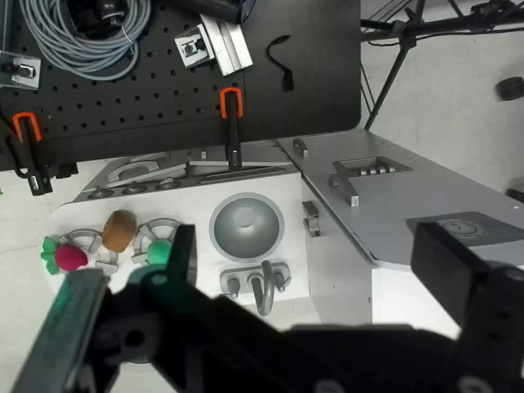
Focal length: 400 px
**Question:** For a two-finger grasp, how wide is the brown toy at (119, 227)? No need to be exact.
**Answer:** 0.06 metres

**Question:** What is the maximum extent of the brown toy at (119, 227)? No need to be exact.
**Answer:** 0.09 metres

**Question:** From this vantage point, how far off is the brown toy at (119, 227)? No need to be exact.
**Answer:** 0.79 metres

